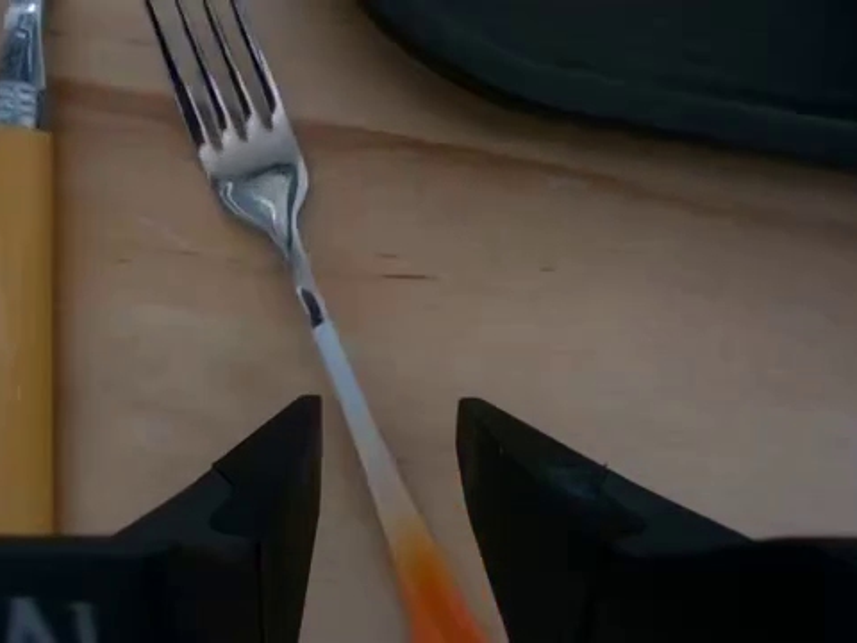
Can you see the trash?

No.

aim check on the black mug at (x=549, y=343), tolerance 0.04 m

Black mug not visible.

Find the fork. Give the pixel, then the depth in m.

(x=259, y=170), 0.122 m

